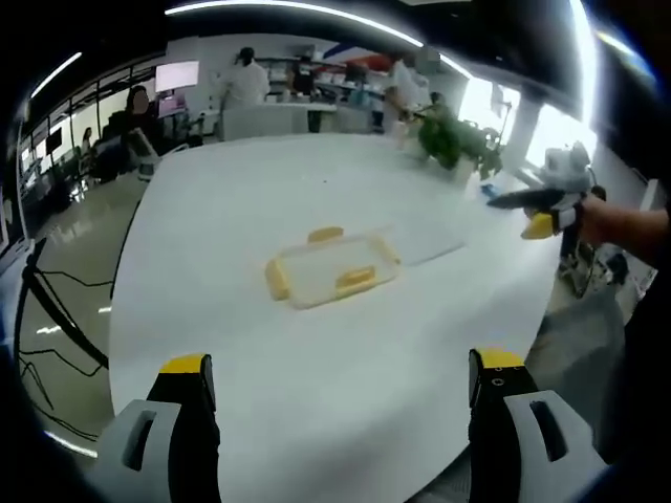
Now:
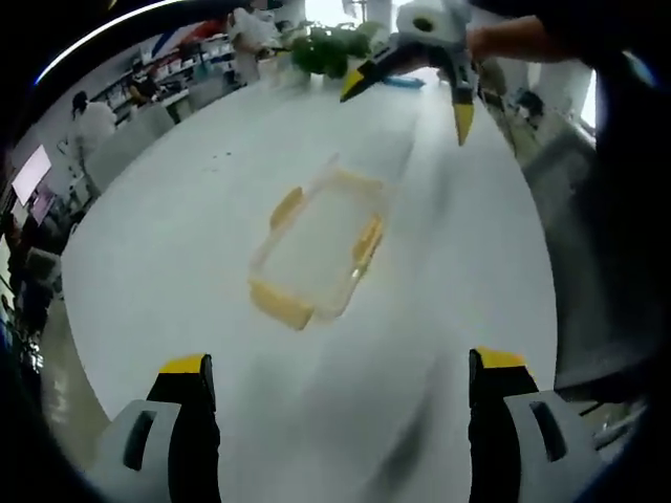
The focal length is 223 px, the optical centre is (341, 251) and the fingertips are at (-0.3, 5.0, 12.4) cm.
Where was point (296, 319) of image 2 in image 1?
[276, 292]
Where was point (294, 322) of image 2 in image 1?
[274, 293]
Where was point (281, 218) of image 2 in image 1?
[318, 239]
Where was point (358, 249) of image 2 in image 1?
[342, 280]
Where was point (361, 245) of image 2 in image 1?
[346, 279]
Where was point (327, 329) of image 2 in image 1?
[292, 312]
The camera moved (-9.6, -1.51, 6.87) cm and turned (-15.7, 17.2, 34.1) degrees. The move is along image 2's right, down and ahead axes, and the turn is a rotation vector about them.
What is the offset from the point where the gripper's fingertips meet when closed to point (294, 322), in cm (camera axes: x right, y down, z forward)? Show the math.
Same point in image 1: (274, 293)
Lens distortion: small
Corrected for the turn = (274, 293) rotated by (15.7, -17.2, -34.1) degrees = (222, 290)
Shift in x = 222 - 294 = -72 px
Pixels from centre = 222 - 341 = -119 px
Depth = (focal length * move right - pixels from centre * move ahead) / shift = (223 * (-9.6) - (-119) * 6.87) / (-72) = (-2140.8 - (-817.53)) / (-72) = -1323.27 / (-72) = 18.4 cm
Right of the camera: about -4.1 cm
Down from the camera: about 6.1 cm
From the fingertips = (right, down, depth) - fingertips = (-4.1, 6.1, 18.4) - (-0.3, 5.0, 12.4) = (-3.8, 1.1, 6.0) cm
Would closing now pinch that exact spot? no
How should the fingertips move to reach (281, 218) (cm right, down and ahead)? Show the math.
Same point in image 1: (318, 239)
Lens distortion: small
Corrected for the turn = (318, 239) rotated by (15.7, -17.2, -34.1) degrees = (224, 214)
Shift in x = 224 - 281 = -57 px
Pixels from centre = 224 - 341 = -117 px
Depth = (focal length * move right - pixels from centre * move ahead) / shift = (223 * (-9.6) - (-117) * 6.87) / (-57) = (-2140.8 - (-803.79)) / (-57) = -1337.01 / (-57) = 23.5 cm
Right of the camera: about -6.6 cm
Down from the camera: about -3.6 cm
From the fingertips = (right, down, depth) - fingertips = (-6.6, -3.6, 23.5) - (-0.3, 5.0, 12.4) = (-6.3, -8.6, 11.1) cm
Would closing now pinch that exact spot? no
